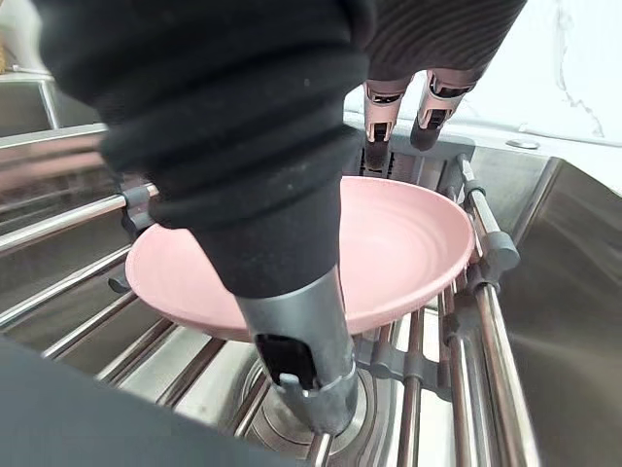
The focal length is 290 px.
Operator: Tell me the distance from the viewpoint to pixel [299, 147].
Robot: It's roughly 1.7 inches from the lens.
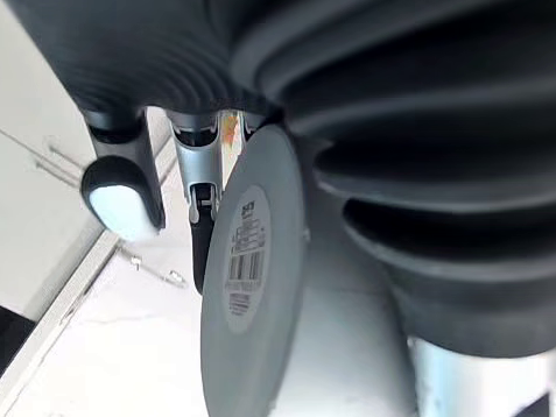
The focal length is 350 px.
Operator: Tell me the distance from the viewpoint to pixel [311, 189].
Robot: It's roughly 3.0 inches from the lens.
